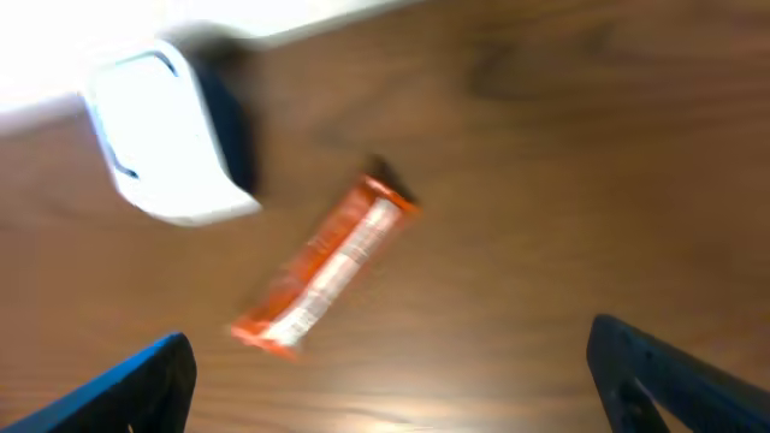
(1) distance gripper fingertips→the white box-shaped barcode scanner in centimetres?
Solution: 26.7 cm
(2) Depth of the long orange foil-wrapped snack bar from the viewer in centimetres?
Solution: 33.0 cm
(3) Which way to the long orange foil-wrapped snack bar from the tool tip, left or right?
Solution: Left
